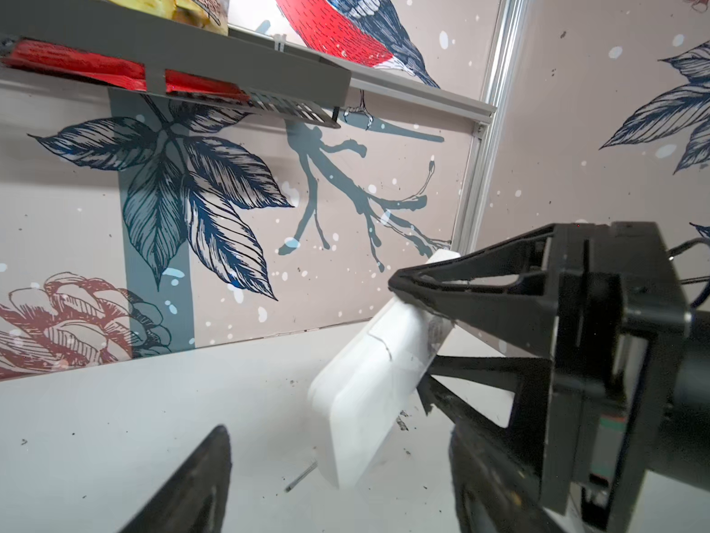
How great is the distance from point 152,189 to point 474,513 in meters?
0.493

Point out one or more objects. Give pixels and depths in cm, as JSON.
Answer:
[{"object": "thin pin", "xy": [300, 477], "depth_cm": 30.6}]

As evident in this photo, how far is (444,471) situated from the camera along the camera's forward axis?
1.115 ft

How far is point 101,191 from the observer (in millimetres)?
389

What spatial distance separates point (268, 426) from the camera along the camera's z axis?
0.354m

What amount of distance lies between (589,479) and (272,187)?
19.21 inches

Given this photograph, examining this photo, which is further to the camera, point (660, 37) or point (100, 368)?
point (660, 37)

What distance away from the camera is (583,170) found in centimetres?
52.6

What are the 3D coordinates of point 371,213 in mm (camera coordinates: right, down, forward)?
(30, -99, 615)

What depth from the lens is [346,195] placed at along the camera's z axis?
1.892 ft

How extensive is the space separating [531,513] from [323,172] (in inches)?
20.72

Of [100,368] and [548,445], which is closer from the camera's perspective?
[548,445]

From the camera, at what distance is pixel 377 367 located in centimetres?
12.3

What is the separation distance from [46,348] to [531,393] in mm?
568

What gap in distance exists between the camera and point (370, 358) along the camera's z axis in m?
0.124

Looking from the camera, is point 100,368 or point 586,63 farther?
point 586,63

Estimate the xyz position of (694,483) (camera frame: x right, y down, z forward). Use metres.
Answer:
(0.108, 0.065, 0.106)

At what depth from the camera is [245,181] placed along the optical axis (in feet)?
1.574
